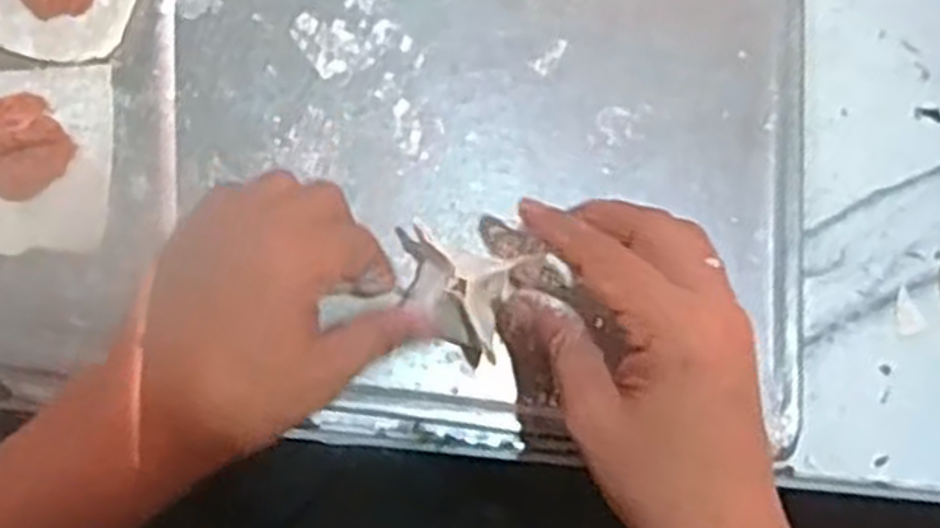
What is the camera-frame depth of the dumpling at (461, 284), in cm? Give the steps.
Edges: (482, 219), (482, 365)
True size across the view ≈ 5.8 cm
Apparent size = 365 - 219 = 146 px
Focal length ≈ 1040 px
Distance = focal length × true size / apparent size = 1040 × 5.8 / 146 = 41.3 cm
